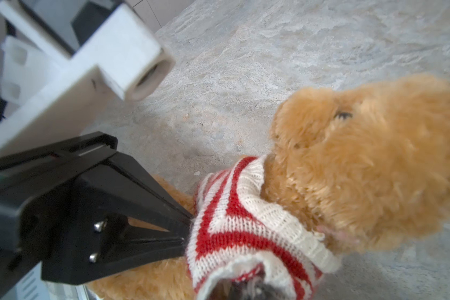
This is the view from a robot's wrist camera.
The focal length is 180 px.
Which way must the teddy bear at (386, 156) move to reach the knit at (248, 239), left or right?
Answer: left
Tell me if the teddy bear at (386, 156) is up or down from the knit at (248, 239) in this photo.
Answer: up
